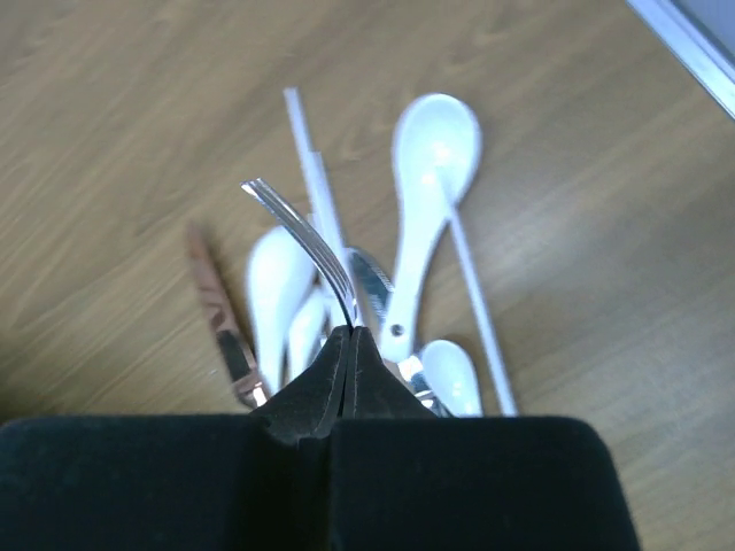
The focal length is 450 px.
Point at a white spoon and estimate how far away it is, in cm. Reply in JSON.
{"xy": [450, 375], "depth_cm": 23.1}
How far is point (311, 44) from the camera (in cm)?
27.2
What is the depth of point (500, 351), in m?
0.233
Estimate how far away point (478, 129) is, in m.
0.240
